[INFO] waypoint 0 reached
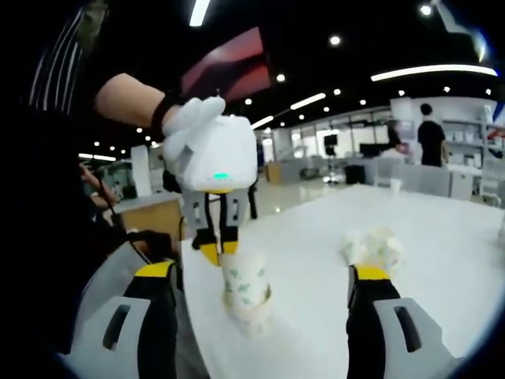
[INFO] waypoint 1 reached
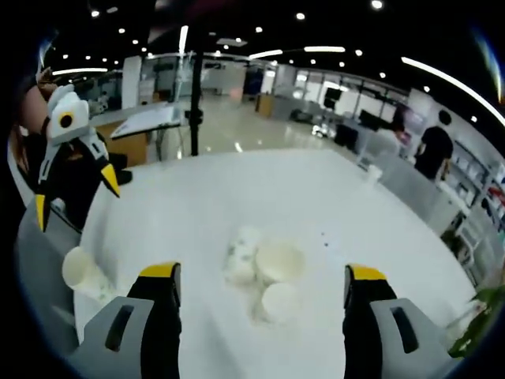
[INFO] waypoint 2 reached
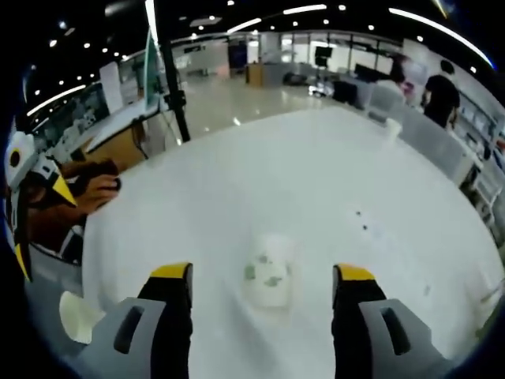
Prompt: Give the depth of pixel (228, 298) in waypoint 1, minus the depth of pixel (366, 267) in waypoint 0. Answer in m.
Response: 0.145

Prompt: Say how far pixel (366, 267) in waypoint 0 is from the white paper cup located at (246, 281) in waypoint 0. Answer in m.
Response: 0.145

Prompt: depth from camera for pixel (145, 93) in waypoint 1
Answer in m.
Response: 3.648

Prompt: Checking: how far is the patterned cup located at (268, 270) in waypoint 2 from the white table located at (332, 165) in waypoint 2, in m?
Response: 0.313

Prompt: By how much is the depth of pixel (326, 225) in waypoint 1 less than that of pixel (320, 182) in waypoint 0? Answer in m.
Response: 4.703

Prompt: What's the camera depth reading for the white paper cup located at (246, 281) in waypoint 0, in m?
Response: 0.185

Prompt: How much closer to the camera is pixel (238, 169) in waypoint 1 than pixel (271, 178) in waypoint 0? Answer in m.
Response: 4.614

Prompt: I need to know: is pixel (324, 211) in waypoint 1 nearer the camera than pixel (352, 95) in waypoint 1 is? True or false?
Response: true

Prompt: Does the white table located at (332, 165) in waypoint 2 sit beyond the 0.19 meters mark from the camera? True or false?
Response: true

